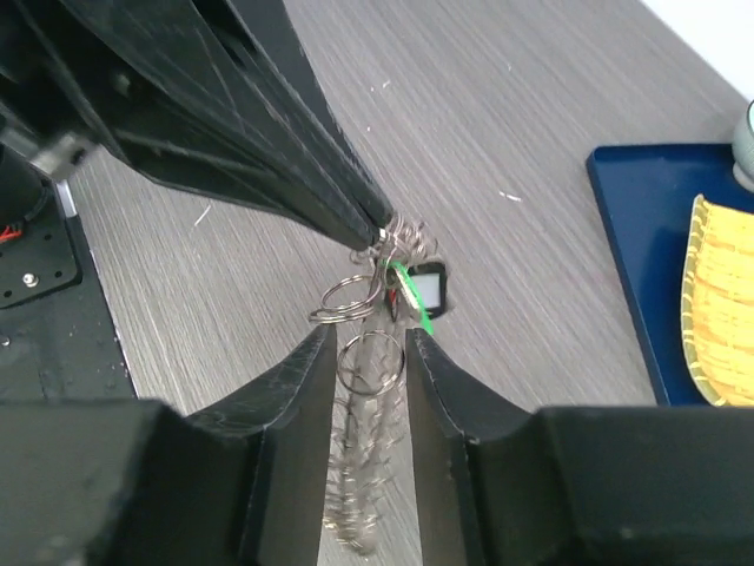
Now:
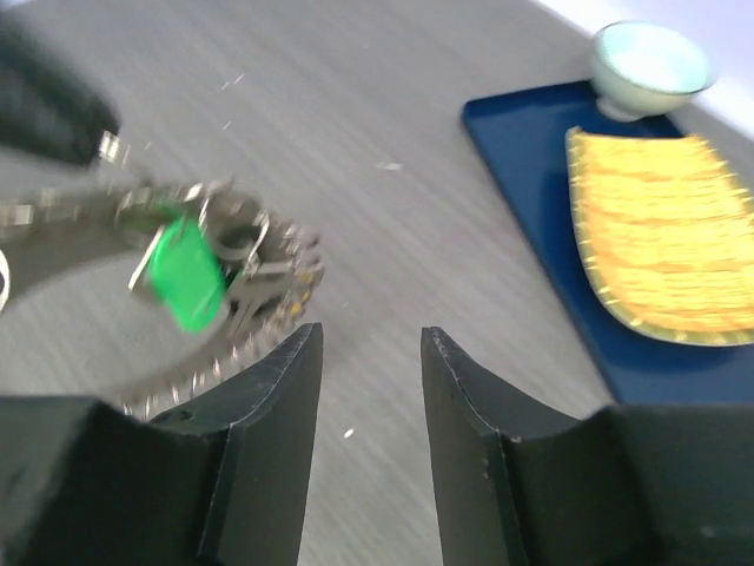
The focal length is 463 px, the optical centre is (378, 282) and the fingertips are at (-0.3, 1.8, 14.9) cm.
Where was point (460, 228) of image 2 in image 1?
[564, 270]
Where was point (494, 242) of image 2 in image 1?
[594, 291]
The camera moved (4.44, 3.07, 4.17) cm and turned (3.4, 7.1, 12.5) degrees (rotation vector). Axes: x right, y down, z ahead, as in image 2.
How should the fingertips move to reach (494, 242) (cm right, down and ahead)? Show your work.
Match in image 1: (594, 291)
Lens distortion: small
With the camera's turn undone = (594, 291) rotated by (-3.4, -7.1, -12.5) degrees = (528, 279)
Shift in y = 279 - 242 = 37 px
Pixels from centre = 279 - 282 = -3 px
Depth = (focal length * move down - pixels from centre * move ahead) / shift = (463 * 3.07 - (-3) * 4.17) / 37 = (1421.41 - (-12.51)) / 37 = 1433.92 / 37 = 38.8 cm
Right of the camera = (x - centre x) * depth / focal length = (494 - 378) * 38.8 / 463 = 9.7 cm
Down from the camera = (y - centre y) * depth / focal length = (242 - 282) * 38.8 / 463 = -3.4 cm
Offset = (right, down, depth) - fingertips = (9.7, -3.4, 38.8) - (-0.3, 1.8, 14.9) = (10.0, -5.2, 23.9) cm
Would closing now pinch that exact spot? no
